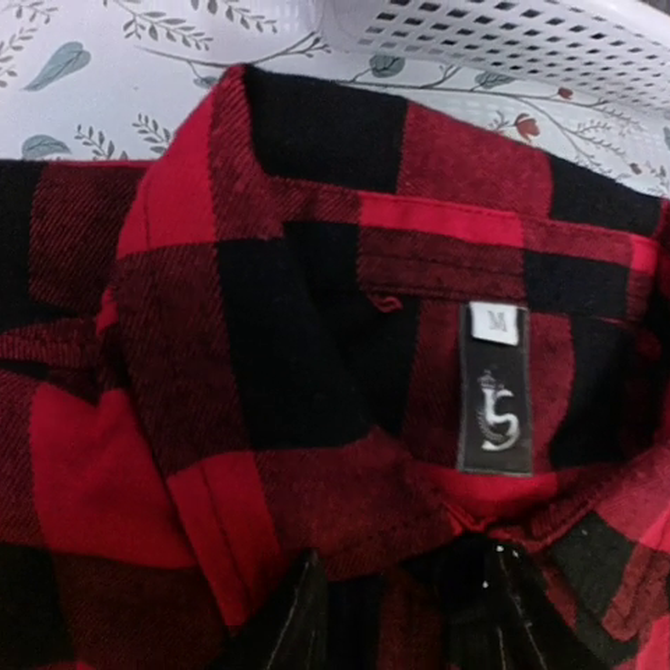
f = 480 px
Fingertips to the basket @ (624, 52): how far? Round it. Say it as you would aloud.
Eight inches.

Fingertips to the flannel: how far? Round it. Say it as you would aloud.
Two inches.

